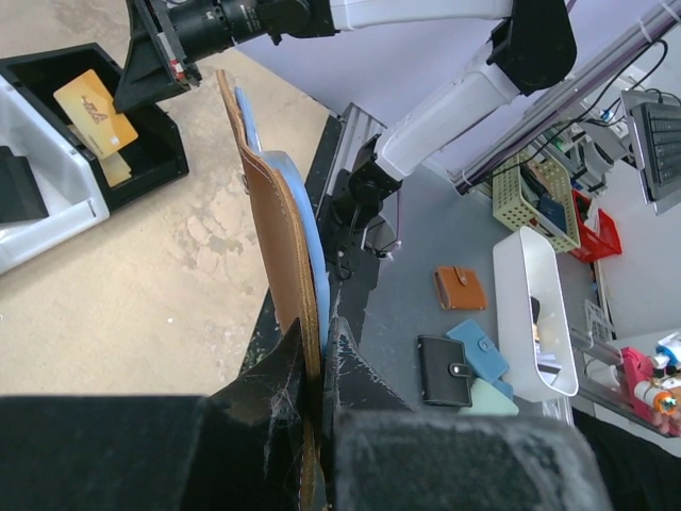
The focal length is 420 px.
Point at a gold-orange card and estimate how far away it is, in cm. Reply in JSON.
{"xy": [83, 98], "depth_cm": 45.8}
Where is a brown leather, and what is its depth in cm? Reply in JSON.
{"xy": [458, 284], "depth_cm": 74.2}
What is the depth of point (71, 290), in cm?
43.6
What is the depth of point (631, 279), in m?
2.689
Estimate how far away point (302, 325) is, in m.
0.115
